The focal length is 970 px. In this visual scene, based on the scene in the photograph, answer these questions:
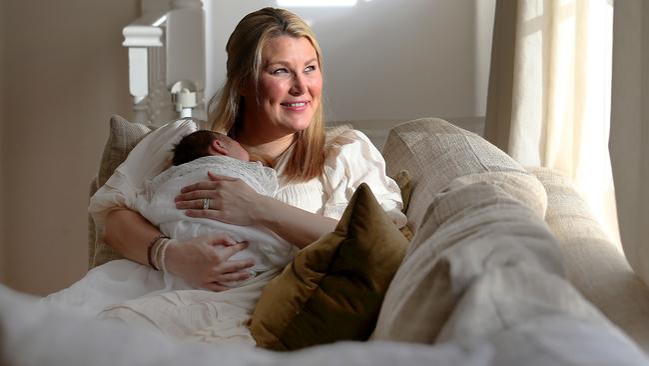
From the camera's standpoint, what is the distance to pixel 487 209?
142 centimetres

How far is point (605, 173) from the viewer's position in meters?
2.52

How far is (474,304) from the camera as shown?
1016mm

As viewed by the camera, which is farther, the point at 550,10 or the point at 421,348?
the point at 550,10

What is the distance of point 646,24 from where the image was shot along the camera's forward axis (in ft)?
5.77

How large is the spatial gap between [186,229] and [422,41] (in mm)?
1914

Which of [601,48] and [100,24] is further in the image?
[100,24]

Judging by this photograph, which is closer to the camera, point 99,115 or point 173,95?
point 173,95

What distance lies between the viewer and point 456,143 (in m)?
2.45

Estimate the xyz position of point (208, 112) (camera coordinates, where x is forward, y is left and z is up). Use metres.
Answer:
(2.81, 0.34, 0.20)

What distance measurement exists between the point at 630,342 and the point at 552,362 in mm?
132

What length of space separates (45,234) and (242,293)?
2569 mm

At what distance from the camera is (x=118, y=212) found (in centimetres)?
237

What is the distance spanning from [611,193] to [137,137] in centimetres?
128

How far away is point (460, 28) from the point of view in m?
3.88

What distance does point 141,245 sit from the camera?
2238 mm

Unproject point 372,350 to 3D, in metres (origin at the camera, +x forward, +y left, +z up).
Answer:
(0.92, -0.05, -0.16)

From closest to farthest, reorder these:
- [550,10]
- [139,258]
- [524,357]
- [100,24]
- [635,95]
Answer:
1. [524,357]
2. [635,95]
3. [139,258]
4. [550,10]
5. [100,24]

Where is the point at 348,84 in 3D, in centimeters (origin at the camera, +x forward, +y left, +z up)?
(391, -10, 40)

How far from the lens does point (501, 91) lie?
10.3ft

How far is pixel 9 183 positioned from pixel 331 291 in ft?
9.96

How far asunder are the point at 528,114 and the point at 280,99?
798 millimetres

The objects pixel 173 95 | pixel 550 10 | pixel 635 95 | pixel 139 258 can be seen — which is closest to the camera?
pixel 635 95
